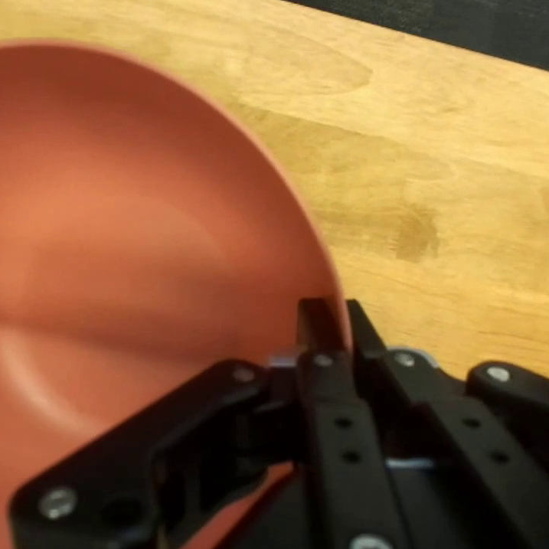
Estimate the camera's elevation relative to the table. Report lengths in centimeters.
The camera is at 37 centimetres.
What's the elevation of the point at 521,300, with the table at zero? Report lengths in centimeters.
Its height is 0 centimetres.
